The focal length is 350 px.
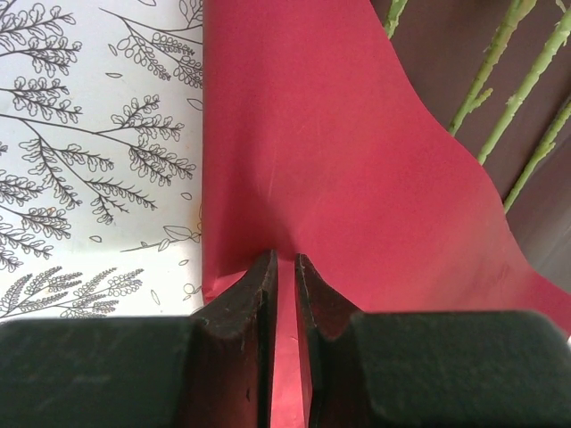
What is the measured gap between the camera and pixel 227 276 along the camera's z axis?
15.5cm

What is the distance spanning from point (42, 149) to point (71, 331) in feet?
0.355

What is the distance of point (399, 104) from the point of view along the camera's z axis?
0.156 metres

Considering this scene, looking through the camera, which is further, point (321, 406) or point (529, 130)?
point (529, 130)

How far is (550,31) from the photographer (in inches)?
8.54

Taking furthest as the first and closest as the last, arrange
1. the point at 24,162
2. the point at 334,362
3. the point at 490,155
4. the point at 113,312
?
the point at 490,155, the point at 113,312, the point at 24,162, the point at 334,362

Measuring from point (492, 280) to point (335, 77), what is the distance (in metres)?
0.202

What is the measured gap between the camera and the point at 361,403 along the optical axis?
0.113 feet

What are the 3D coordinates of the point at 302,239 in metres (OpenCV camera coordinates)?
(0.009, 0.011, 0.154)

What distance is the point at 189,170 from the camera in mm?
142

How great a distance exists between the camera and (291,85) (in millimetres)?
128

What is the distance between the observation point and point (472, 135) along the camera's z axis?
214 mm

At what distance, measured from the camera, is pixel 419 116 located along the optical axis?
166 millimetres

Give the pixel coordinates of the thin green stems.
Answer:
(528, 86)

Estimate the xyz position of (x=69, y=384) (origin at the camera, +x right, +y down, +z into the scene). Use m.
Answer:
(-0.019, 0.015, 0.030)

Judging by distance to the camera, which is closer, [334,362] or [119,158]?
[334,362]

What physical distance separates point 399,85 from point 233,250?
0.332ft

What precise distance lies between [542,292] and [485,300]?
0.069 m
